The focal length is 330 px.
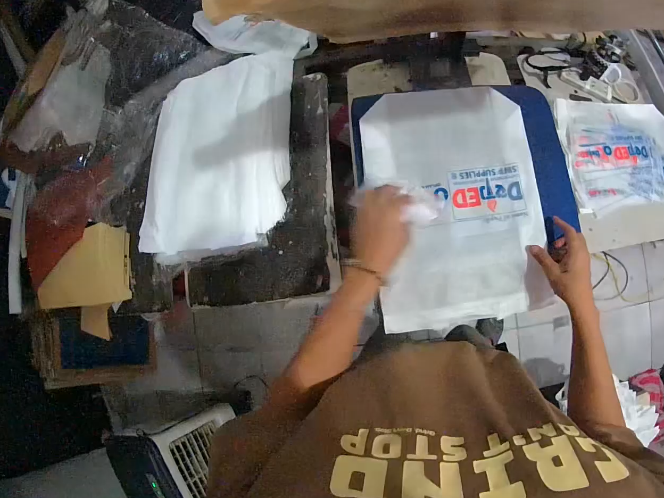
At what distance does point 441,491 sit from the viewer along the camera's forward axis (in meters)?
0.179

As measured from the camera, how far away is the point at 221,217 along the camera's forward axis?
608 mm

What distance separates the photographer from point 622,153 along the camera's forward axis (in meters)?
0.507

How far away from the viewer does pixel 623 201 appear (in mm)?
513

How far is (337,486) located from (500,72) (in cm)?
84.2

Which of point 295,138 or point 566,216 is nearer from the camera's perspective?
point 566,216

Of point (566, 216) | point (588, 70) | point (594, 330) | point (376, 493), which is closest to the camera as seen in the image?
point (376, 493)

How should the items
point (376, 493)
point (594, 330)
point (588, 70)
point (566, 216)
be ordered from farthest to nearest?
point (588, 70), point (566, 216), point (594, 330), point (376, 493)

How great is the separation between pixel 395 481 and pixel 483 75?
79.9 centimetres

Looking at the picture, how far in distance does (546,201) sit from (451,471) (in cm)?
47.2

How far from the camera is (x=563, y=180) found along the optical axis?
460 mm

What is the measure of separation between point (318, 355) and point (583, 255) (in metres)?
0.418

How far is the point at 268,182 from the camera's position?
59.9 cm

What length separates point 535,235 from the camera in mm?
460

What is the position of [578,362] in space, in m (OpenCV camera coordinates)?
(0.337, 0.169, 0.346)

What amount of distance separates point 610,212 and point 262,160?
2.464 feet

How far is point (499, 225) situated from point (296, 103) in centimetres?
55.8

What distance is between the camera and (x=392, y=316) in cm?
50.2

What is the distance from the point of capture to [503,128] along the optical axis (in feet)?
1.592

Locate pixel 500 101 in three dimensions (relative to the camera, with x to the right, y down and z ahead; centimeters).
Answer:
(28.7, -26.9, 48.5)

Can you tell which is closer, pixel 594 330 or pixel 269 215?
pixel 594 330

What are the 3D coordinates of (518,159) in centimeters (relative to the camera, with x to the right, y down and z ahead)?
(30.9, -15.6, 47.6)

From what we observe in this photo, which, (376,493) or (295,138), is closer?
(376,493)
